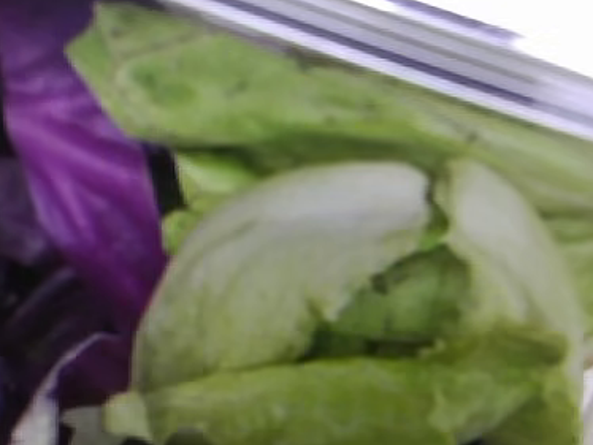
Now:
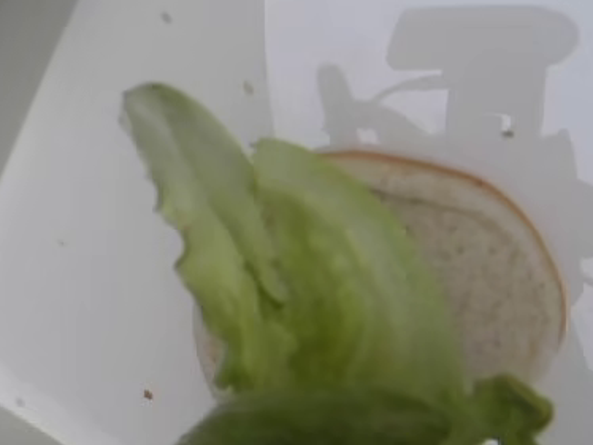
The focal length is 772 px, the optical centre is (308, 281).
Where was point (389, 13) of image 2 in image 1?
out of view
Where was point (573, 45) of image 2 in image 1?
out of view
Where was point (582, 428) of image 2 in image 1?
out of view
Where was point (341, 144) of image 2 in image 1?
out of view
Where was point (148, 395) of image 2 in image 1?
out of view
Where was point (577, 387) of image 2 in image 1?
out of view
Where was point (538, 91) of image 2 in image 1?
out of view
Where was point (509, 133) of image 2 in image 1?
out of view
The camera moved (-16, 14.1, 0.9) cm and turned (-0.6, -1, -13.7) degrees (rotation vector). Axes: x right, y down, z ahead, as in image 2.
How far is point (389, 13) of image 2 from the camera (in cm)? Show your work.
In image 1: out of view, so can't triangulate
Estimated depth ≈ 17.8 cm
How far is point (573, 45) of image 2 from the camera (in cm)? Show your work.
In image 1: out of view, so can't triangulate
Estimated depth ≈ 17.2 cm
